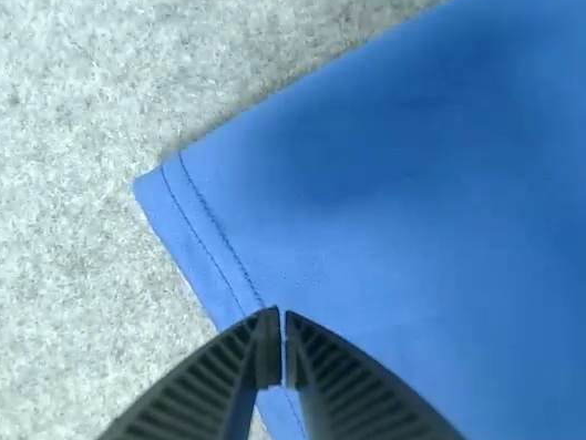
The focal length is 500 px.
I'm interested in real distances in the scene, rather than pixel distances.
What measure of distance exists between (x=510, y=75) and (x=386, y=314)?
84 millimetres

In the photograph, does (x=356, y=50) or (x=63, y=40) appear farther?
(x=63, y=40)

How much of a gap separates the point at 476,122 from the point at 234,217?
8.5 centimetres

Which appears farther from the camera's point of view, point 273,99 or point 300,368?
point 273,99

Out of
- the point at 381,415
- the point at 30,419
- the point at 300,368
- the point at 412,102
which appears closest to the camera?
the point at 381,415

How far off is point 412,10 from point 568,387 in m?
0.130

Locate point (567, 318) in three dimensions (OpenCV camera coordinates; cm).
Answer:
(8.8, 3.1, 15.6)

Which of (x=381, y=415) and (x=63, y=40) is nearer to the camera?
(x=381, y=415)

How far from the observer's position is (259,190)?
168 mm

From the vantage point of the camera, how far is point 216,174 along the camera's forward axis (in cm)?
17.0

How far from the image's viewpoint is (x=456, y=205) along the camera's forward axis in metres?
0.159

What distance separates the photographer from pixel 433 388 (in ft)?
0.549

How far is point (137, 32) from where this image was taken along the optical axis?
0.174 m

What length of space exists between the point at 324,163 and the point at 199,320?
0.074 metres

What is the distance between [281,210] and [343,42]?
5.7cm

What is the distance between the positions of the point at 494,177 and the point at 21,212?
6.69 inches

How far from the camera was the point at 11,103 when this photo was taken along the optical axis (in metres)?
0.188

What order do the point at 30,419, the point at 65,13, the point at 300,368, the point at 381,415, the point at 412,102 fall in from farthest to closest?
the point at 30,419, the point at 65,13, the point at 412,102, the point at 300,368, the point at 381,415

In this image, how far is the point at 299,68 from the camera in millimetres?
165

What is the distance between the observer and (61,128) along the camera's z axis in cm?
18.5

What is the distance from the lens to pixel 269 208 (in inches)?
6.67

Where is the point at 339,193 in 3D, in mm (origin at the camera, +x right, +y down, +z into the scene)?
(15, -9, 164)

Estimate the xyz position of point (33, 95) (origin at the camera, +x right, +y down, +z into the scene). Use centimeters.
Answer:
(-9.3, -4.5, 18.6)
